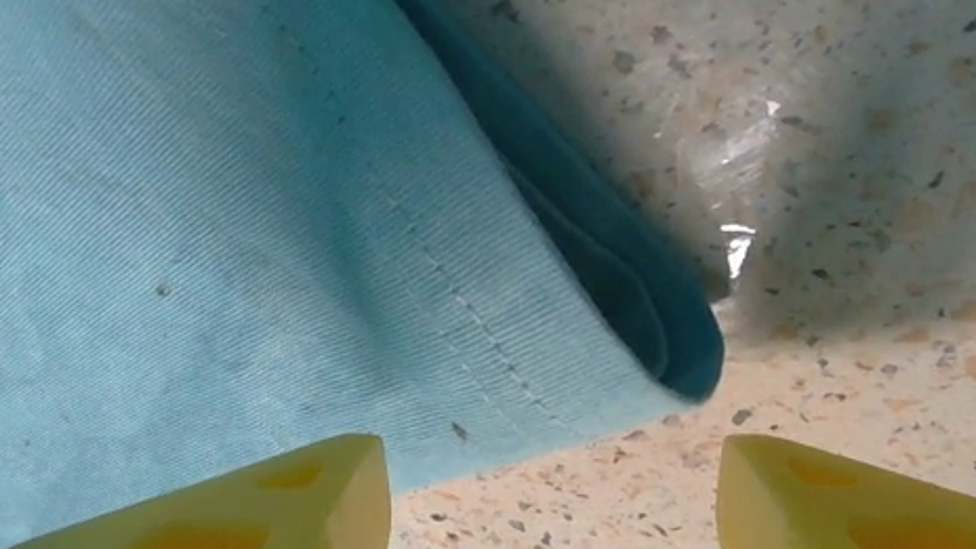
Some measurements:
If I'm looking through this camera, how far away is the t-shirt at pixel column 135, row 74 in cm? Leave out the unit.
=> 9
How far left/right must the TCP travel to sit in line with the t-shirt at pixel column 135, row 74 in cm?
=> left: 5
